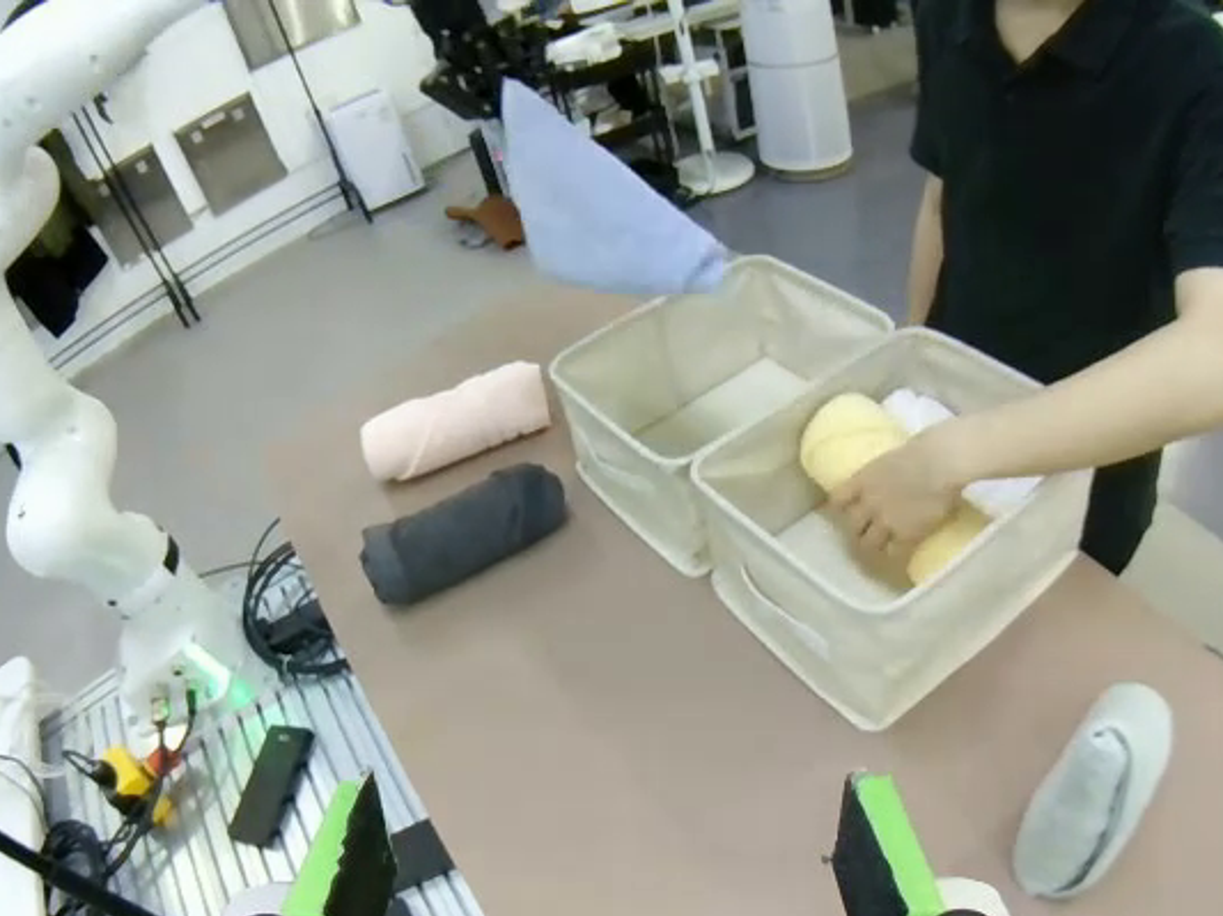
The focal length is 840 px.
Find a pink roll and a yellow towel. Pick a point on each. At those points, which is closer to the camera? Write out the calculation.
Pink roll: at (427, 435), depth: about 90.9 cm
Yellow towel: at (852, 430), depth: about 66.2 cm
Depths: 66.2 < 90.9
Closer: yellow towel
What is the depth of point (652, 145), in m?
3.064
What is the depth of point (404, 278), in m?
3.304
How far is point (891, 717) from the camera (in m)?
0.617
